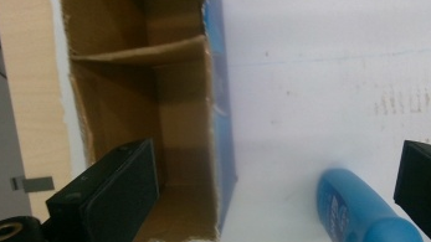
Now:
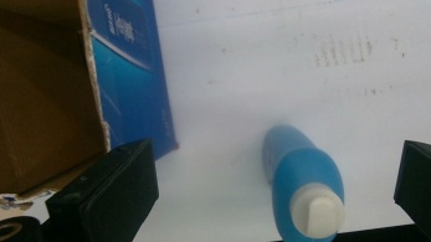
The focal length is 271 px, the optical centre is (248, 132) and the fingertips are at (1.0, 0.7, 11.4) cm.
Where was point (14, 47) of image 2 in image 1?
[118, 97]
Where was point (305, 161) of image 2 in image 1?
[393, 232]
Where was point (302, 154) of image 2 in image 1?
[389, 224]
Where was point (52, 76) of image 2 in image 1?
[139, 116]
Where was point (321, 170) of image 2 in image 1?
out of view
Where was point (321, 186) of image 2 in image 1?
out of view
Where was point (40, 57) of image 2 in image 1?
[132, 101]
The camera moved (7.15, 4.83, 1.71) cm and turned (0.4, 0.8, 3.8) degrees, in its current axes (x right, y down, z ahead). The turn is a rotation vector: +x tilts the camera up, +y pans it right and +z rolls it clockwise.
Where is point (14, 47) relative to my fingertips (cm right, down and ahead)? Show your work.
Match in image 1: (118, 97)
Lens distortion: small
Without the rotation = (118, 97) rotated by (-0.4, -0.8, -3.8) degrees = (111, 108)
Parallax in x = 111 - 14 = 97 px
Pixels from centre = 111 - 248 = -137 px
Depth = (focal length · move right - pixels from centre · move ahead) / parallax = (271 · 7.15 - (-137) · 1.71) / 97 = (1937.65 - (-234.27)) / 97 = 2171.92 / 97 = 22.4 cm
Right of the camera ≈ -19.6 cm
Down from the camera ≈ -7.1 cm
Offset = (right, down, depth) - fingertips = (-19.6, -7.1, 22.4) - (1.0, 0.7, 11.4) = (-20.6, -7.8, 11.0) cm
Between the fingers? no
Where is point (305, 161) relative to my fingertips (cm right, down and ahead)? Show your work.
Match in image 1: (393, 232)
Lens distortion: small
Without the rotation = (393, 232) rotated by (-0.4, -0.8, -3.8) degrees = (395, 224)
Parallax in x = 395 - 305 = 90 px
Pixels from centre = 395 - 248 = 147 px
Depth = (focal length · move right - pixels from centre · move ahead) / parallax = (271 · 7.15 - 147 · 1.71) / 90 = (1937.65 - 251.37) / 90 = 1686.28 / 90 = 18.7 cm
Right of the camera = (x - centre x) · depth / focal length = (305 - 248) · 18.7 / 271 = 3.9 cm
Down from the camera = (y - centre y) · depth / focal length = (161 - 132) · 18.7 / 271 = 2.0 cm
Offset = (right, down, depth) - fingertips = (3.9, 2.0, 18.7) - (1.0, 0.7, 11.4) = (2.9, 1.3, 7.3) cm
Between the fingers? no
